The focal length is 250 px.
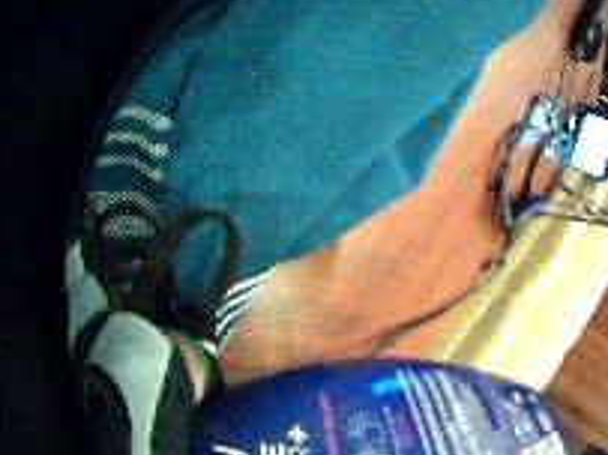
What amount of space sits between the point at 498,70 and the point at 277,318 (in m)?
0.267

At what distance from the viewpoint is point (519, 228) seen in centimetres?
20.0

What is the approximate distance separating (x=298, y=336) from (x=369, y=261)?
0.094 meters

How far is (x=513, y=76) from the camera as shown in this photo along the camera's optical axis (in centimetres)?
13.0

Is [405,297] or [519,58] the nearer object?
[519,58]

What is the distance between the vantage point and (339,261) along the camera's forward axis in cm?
19.3

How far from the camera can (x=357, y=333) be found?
23.3 centimetres

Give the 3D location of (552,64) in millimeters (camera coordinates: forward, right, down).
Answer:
(118, 192, -180)

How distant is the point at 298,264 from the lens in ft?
0.604

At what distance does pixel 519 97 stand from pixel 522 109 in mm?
14

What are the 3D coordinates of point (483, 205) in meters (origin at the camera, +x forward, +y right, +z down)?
(0.186, 0.163, -0.027)

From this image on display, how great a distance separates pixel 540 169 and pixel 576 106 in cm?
10.3

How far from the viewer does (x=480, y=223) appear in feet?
0.640

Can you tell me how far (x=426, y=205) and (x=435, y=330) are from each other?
186 mm

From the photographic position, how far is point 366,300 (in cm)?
21.6

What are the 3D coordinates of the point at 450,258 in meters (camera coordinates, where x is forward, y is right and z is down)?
(0.208, 0.141, 0.030)

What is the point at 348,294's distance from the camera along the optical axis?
8.24 inches

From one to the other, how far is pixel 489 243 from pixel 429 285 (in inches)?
3.32

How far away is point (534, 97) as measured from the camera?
0.136 meters

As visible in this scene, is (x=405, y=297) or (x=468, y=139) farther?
(x=405, y=297)
